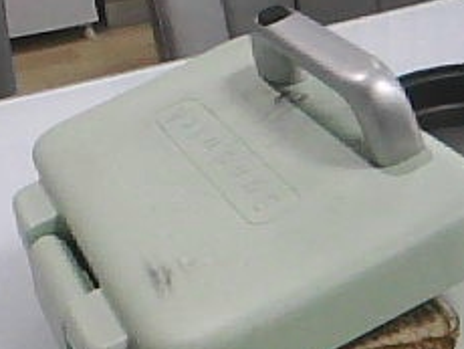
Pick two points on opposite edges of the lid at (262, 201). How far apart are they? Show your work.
Physical size ≈ 18.5 cm
Endpoints: (52, 316), (413, 119)
Apparent size = √((413 - 52)² + (316 - 119)²) = 411 px
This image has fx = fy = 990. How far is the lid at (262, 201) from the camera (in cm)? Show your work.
Depth = focal length · physical size / apparent size = 990 · 18.5 / 411 = 44.6 cm
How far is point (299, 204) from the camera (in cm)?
43.3
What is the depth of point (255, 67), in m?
0.550
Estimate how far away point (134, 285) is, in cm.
42.8
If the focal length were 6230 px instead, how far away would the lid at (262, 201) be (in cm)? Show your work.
Depth = focal length · physical size / apparent size = 6230 · 18.5 / 411 = 280.4 cm
